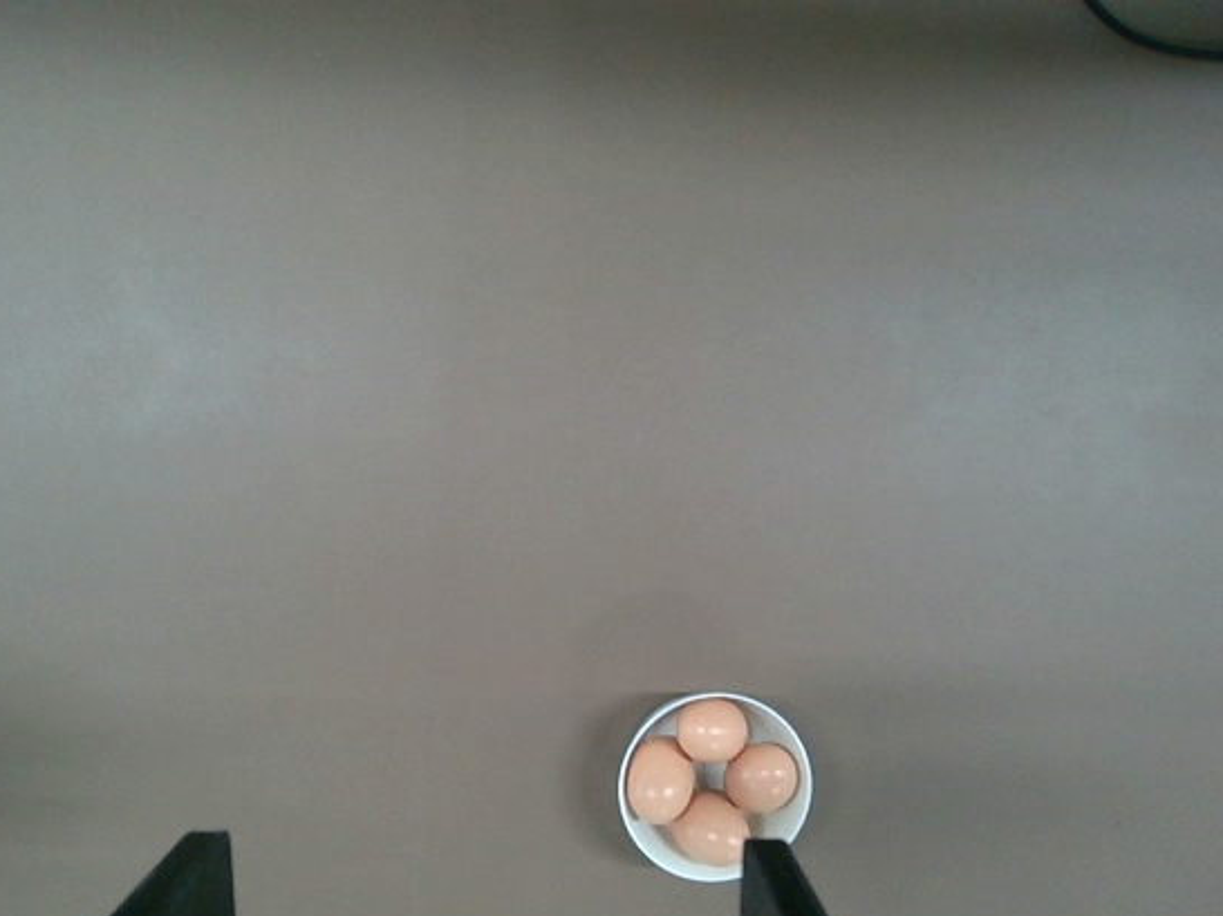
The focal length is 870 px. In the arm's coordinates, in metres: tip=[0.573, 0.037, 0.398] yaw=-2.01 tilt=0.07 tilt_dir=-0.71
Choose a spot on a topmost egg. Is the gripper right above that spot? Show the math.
Topmost egg: pixel (713, 728)
Going straight down, the gripper lands at: (518, 603)
Gap right in the picture ~ 0.116 m
Gap up in the picture ~ -0.073 m
Picture right, in the arm's axes = (cos(yaw), sin(yaw)) = (cos(-2.01), sin(-2.01)) = (-0.425, -0.905)
Picture up, in the arm's axes = (-sin(yaw), cos(yaw)) = (0.905, -0.425)
Move = gap right * picture right + gap up * picture up = 0.116 * (-0.425, -0.905) + (-0.073) * (0.905, -0.425) = (-0.115, -0.074) m
Goal = tip + move = (0.573, 0.037) + (-0.115, -0.074) = (0.458, -0.037) m
Length of the move = sqrt((-0.115)**2 + (-0.074)**2) = 0.137 m
Lined up (within 0.02 m)? 0.137 >= 0.02, so no
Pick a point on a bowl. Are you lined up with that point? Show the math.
Bowl: pixel (782, 823)
Going straight down, the gripper lands at: (518, 603)
Gap right in the picture ~ 0.162 m
Gap up in the picture ~ -0.136 m
Picture right, in the arm's axes = (cos(yaw), sin(yaw)) = (cos(-2.01), sin(-2.01)) = (-0.425, -0.905)
Picture up, in the arm's axes = (-sin(yaw), cos(yaw)) = (0.905, -0.425)
Move = gap right * picture right + gap up * picture up = 0.162 * (-0.425, -0.905) + (-0.136) * (0.905, -0.425) = (-0.192, -0.089) m
Goal = tip + move = (0.573, 0.037) + (-0.192, -0.089) = (0.381, -0.052) m
Length of the move = sqrt((-0.192)**2 + (-0.089)**2) = 0.212 m
Lined up (within 0.02 m)? 0.212 >= 0.02, so no
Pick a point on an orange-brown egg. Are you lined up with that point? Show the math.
Orange-brown egg: pixel (664, 773)
Going straight down, the gripper lands at: (518, 603)
Gap right in the picture ~ 0.087 m
Gap up in the picture ~ -0.100 m
Picture right, in the arm's axes = (cos(yaw), sin(yaw)) = (cos(-2.01), sin(-2.01)) = (-0.425, -0.905)
Picture up, in the arm's axes = (-sin(yaw), cos(yaw)) = (0.905, -0.425)
Move = gap right * picture right + gap up * picture up = 0.087 * (-0.425, -0.905) + (-0.100) * (0.905, -0.425) = (-0.127, -0.036) m
Goal = tip + move = (0.573, 0.037) + (-0.127, -0.036) = (0.446, 0.001) m
Length of the move = sqrt((-0.127)**2 + (-0.036)**2) = 0.132 m
Lined up (within 0.02 m)? 0.132 >= 0.02, so no
